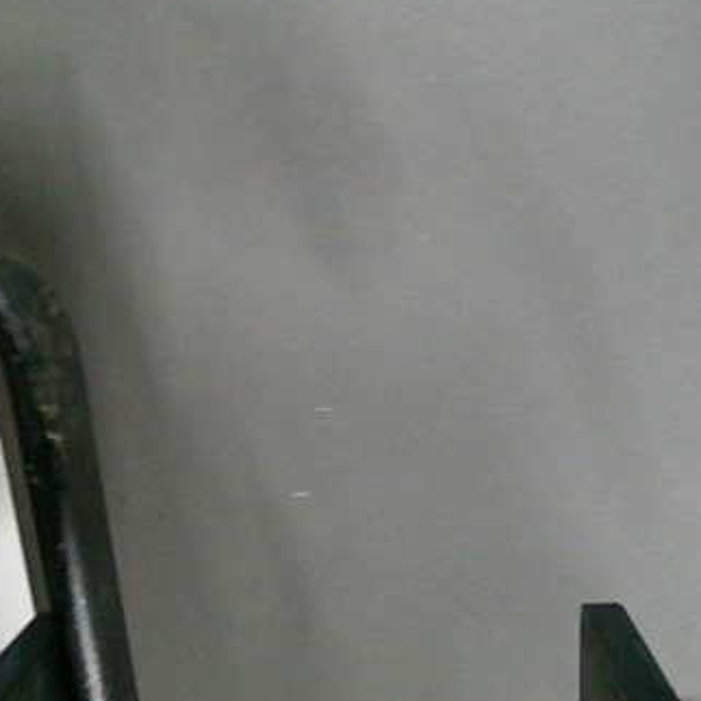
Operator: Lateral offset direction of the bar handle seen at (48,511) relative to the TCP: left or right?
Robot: Left.
